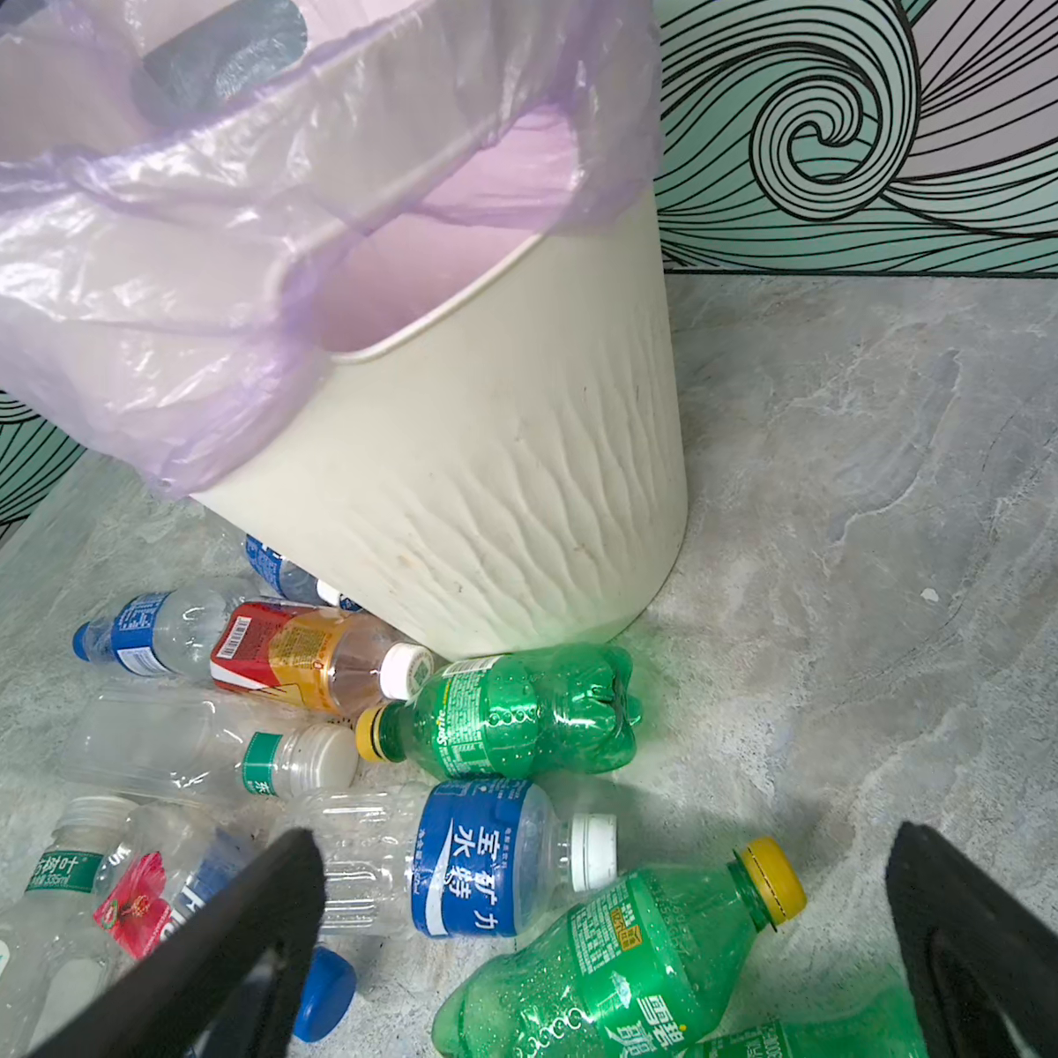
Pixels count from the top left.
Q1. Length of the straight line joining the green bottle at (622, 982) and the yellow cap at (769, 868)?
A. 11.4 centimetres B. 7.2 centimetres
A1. B

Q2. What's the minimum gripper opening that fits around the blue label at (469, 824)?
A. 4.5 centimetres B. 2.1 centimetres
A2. A

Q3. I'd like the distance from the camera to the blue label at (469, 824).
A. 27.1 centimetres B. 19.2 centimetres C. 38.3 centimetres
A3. A

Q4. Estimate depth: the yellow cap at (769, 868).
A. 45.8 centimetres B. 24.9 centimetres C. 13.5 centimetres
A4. B

